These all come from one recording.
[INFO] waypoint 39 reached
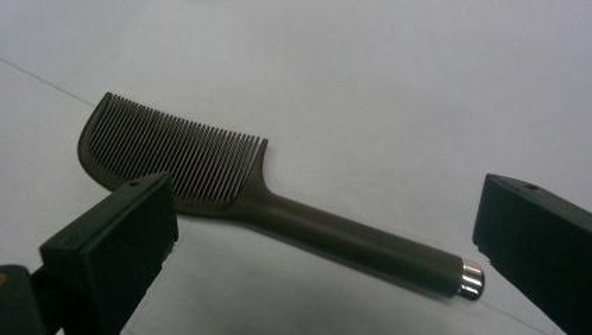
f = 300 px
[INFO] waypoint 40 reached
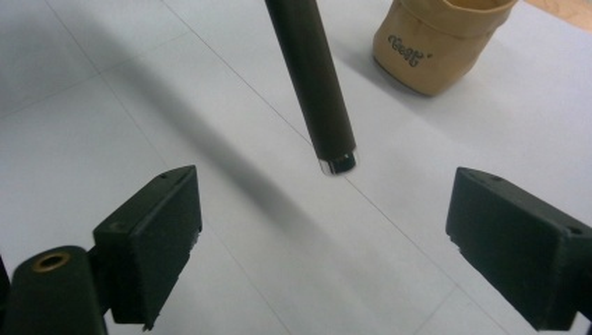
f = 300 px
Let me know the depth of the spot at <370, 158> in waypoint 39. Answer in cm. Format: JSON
{"answer_cm": 16.1}

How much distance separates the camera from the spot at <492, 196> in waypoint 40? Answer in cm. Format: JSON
{"answer_cm": 7.9}

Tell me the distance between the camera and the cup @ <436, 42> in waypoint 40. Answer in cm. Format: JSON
{"answer_cm": 21.1}

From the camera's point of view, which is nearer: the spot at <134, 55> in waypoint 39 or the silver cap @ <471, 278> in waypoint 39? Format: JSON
{"answer": "silver cap @ <471, 278> in waypoint 39"}

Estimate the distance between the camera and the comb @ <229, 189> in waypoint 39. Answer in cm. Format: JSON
{"answer_cm": 15.4}

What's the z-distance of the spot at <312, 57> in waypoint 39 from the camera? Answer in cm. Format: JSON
{"answer_cm": 17.6}

